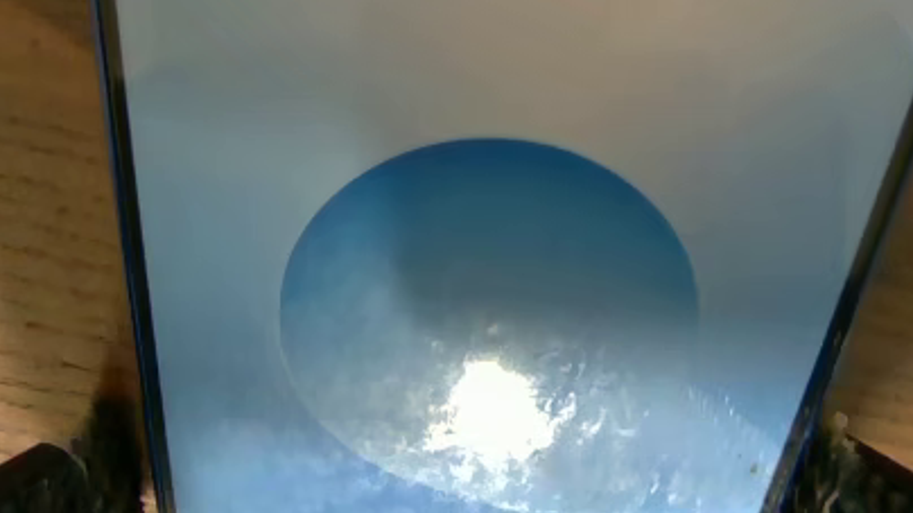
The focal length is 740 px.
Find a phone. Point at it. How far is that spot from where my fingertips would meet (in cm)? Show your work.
Where the fingertips would meet: pixel (459, 471), depth ≈ 9.5 cm
Phone: pixel (529, 44), depth ≈ 6.6 cm
Ahead = object depth - fingertip depth = 6.6 - 9.5 = -2.9 cm
Right of the fingertips ≈ 0.7 cm
Down from the fingertips ≈ -4.9 cm
Straight-line distance = sqrt(ahead^2 + right^2 + down^2) = sqrt((-2.9)^2 + 0.7^2 + (-4.9)^2) = 5.7 cm
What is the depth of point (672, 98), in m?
0.07
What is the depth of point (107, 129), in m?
0.08
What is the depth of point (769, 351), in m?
0.08
